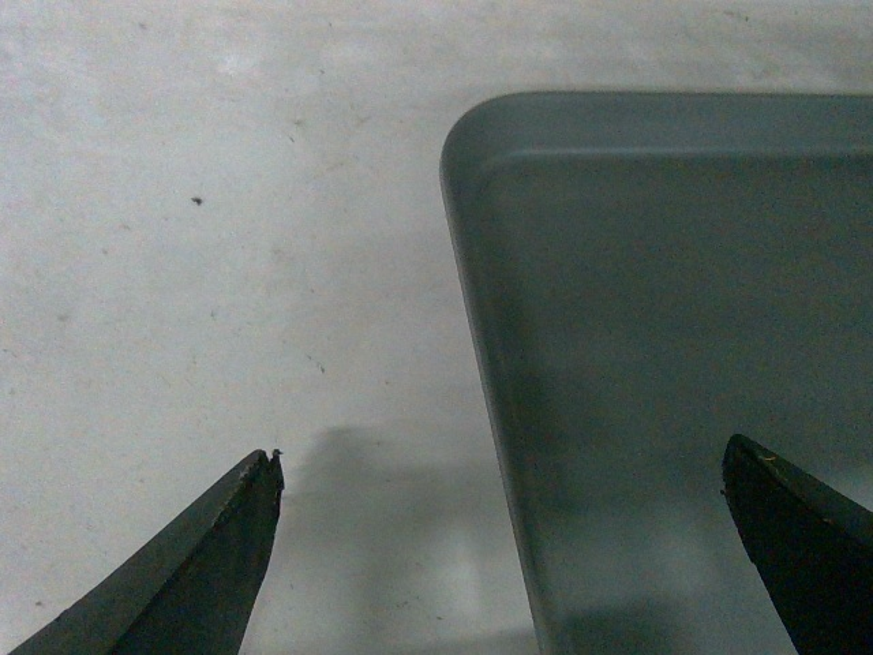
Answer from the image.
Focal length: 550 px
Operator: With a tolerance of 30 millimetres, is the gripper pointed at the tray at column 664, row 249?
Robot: no
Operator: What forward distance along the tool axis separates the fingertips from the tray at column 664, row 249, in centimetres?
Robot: around 7.5 centimetres
